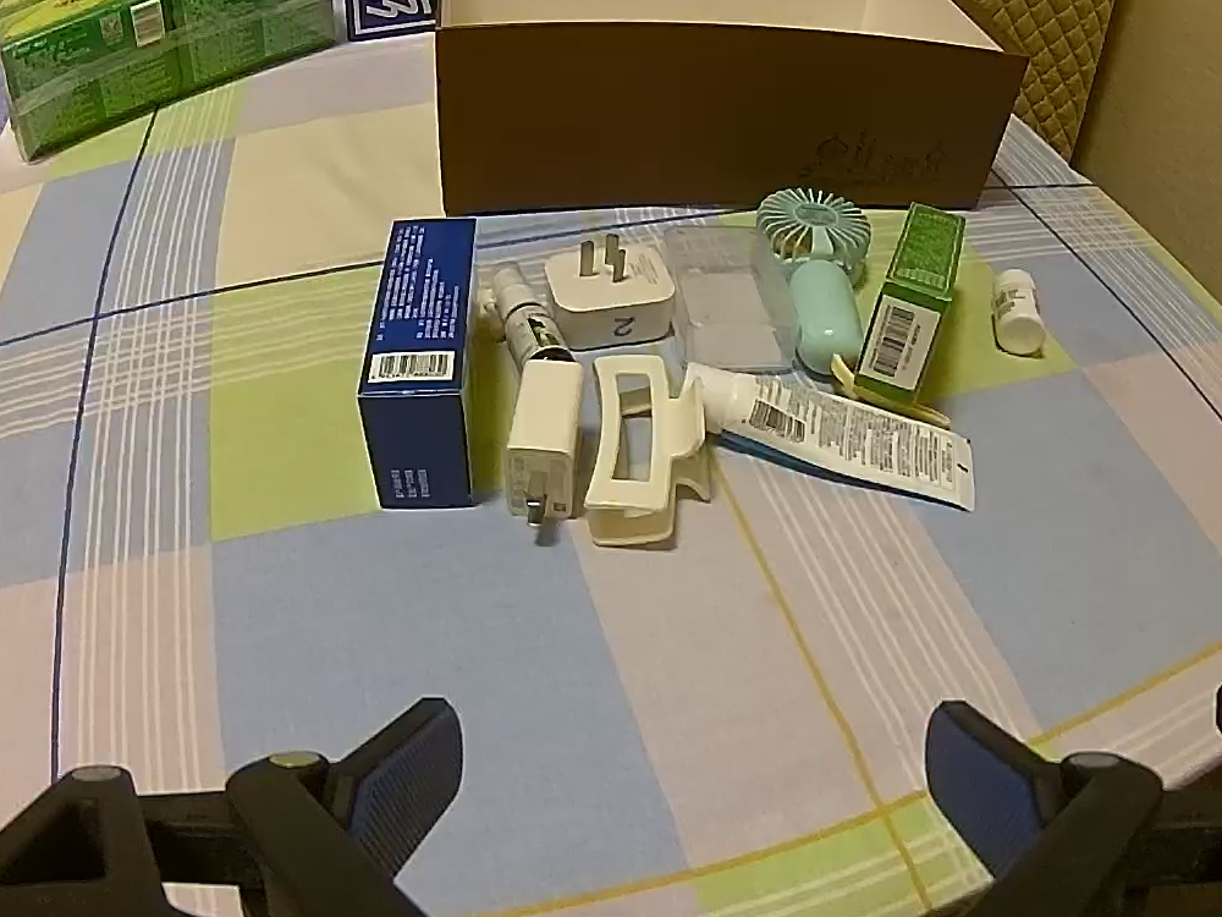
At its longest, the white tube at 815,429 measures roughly 13cm.
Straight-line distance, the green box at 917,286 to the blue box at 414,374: 21cm.
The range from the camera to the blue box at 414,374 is 32cm.
